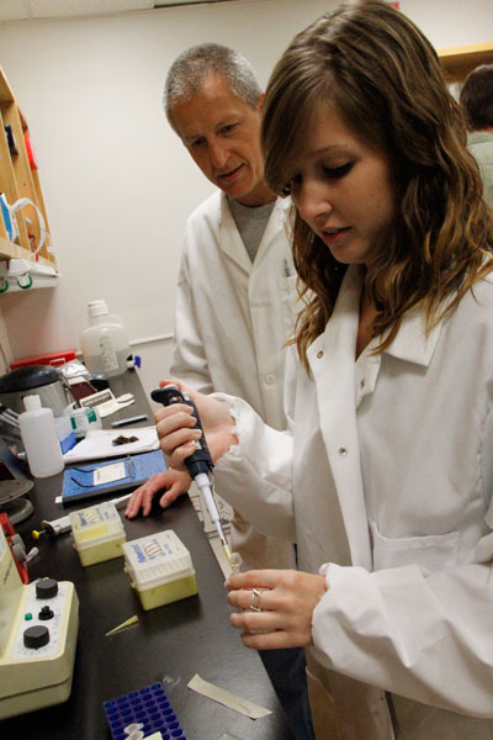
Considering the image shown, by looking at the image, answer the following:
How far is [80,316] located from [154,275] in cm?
55

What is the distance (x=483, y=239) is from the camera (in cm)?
84

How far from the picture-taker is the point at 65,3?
10.3 ft

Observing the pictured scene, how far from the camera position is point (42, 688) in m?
0.82

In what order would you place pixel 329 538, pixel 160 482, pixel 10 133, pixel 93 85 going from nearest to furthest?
pixel 329 538 < pixel 160 482 < pixel 10 133 < pixel 93 85

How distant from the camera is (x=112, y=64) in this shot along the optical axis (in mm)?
3396

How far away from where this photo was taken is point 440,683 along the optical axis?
69 centimetres

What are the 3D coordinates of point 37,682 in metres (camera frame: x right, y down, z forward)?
(-0.30, 0.45, 0.81)

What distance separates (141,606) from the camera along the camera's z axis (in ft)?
3.38

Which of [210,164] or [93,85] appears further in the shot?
[93,85]

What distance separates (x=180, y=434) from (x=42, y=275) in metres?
2.01

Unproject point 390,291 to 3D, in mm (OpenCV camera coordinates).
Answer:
(225, -122, 875)

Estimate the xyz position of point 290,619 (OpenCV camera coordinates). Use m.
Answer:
(0.06, 0.33, 0.74)

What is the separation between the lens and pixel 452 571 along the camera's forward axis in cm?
75

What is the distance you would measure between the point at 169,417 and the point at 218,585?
13.3 inches

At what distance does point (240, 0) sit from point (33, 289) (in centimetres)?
222

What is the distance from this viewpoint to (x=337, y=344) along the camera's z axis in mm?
997

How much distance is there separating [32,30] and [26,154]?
1.04 metres

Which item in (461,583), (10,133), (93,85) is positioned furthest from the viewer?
(93,85)

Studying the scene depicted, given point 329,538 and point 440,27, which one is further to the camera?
point 440,27

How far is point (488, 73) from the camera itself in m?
2.27

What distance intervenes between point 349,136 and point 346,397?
15.8 inches

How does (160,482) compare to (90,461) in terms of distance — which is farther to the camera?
(90,461)
